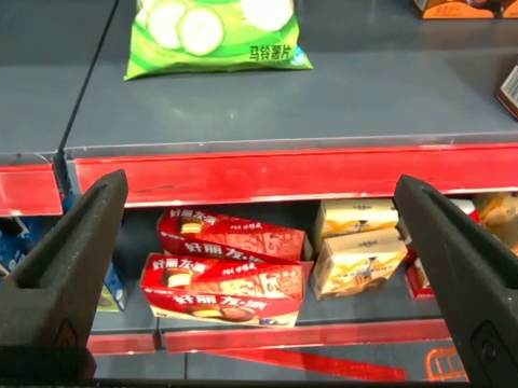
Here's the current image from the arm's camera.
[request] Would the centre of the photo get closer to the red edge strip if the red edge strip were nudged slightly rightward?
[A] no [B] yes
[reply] A
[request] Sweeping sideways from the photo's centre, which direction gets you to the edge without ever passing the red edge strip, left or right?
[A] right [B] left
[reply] B
